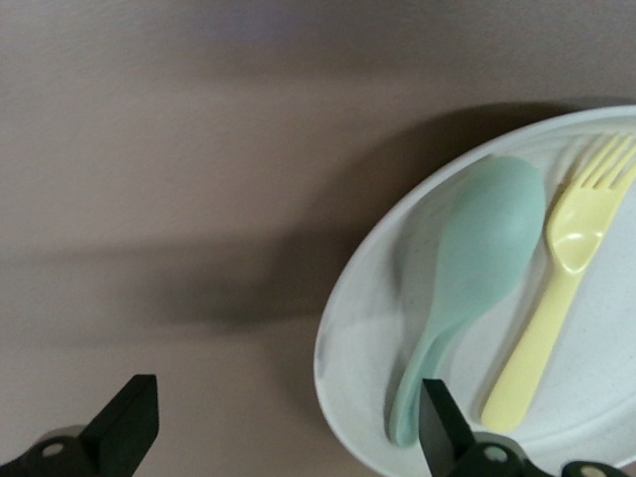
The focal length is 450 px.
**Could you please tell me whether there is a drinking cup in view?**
No, there is no drinking cup in view.

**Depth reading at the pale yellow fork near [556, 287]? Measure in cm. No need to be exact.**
Approximately 19 centimetres.

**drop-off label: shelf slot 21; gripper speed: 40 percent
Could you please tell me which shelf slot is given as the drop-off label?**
Shelf slot 21

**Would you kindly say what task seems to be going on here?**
The gripper seems to be picking up or placing utensils on a plate.

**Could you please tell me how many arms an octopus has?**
Eight arms

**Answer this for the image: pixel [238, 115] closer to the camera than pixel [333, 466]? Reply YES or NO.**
YES.

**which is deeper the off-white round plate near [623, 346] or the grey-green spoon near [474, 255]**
The off-white round plate.

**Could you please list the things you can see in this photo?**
I can see a white plate, a pale green spoon, a yellow fork and black gripper fingers on a plain surface.

